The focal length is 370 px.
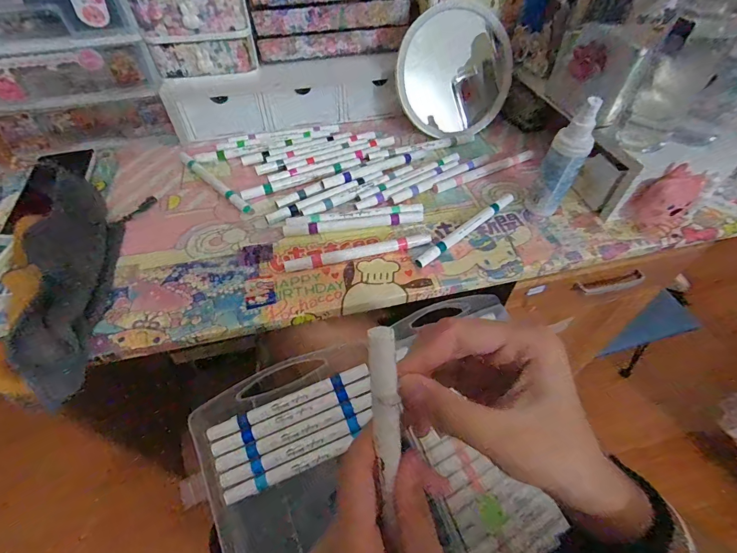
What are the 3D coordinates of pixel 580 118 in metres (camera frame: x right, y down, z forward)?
(0.211, -0.157, 0.367)

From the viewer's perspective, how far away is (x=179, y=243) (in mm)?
422

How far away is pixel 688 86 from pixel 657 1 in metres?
0.163

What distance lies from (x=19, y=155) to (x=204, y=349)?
0.440m

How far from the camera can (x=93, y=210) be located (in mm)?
439

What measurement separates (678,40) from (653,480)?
114.3 centimetres

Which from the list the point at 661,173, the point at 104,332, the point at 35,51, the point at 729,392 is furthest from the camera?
the point at 729,392

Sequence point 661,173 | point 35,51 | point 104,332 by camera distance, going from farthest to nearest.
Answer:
point 35,51
point 661,173
point 104,332

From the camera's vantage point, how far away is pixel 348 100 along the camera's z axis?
0.583m

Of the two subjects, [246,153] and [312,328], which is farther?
[246,153]

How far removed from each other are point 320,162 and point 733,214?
1.708ft

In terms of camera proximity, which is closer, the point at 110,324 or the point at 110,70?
the point at 110,324

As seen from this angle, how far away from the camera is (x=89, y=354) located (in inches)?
12.88

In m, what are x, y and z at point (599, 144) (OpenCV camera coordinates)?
(0.267, -0.152, 0.426)

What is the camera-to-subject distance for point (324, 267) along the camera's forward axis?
0.397 m

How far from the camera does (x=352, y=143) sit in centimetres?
53.6

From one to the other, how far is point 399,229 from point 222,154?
28.1cm

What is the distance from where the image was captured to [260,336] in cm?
36.1

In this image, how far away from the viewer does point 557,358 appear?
0.177 metres

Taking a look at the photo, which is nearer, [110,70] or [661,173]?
[661,173]

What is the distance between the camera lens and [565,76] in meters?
0.445

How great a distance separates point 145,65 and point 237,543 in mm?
560

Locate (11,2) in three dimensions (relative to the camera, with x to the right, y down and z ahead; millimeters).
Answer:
(-400, -308, 414)
